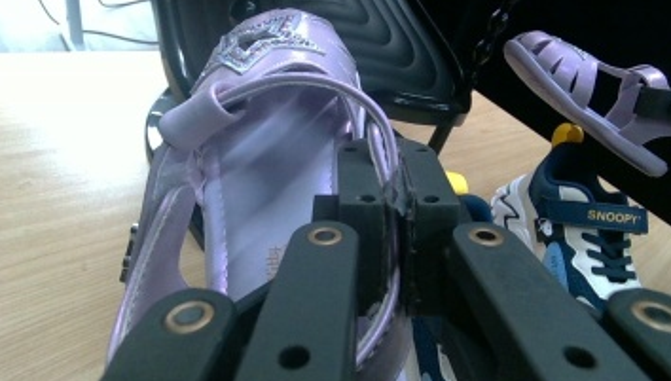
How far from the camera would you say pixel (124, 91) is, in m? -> 0.421m.
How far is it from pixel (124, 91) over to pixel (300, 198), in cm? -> 37.4cm.
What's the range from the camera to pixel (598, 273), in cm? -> 31.5cm.
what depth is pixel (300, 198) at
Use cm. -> 12.4cm.
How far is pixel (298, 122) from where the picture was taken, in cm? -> 12.5cm.
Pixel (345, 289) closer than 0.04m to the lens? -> No.
